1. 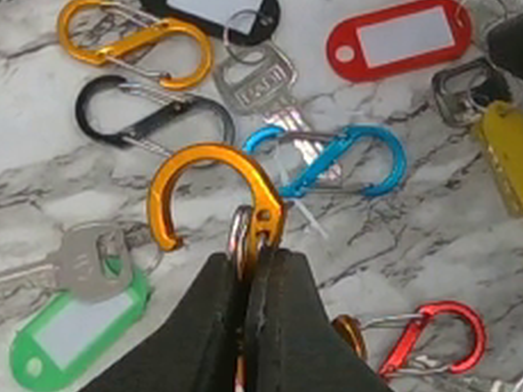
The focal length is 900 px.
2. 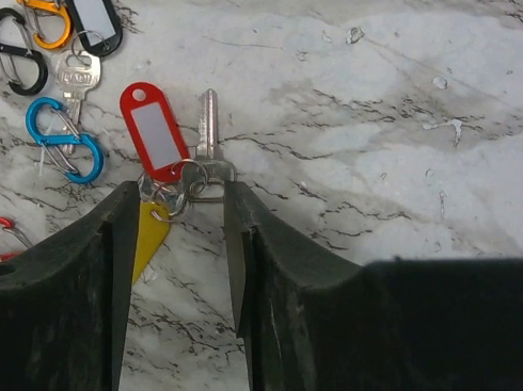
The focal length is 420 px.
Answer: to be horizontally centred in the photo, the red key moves right.
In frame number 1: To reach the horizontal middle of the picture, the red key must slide left.
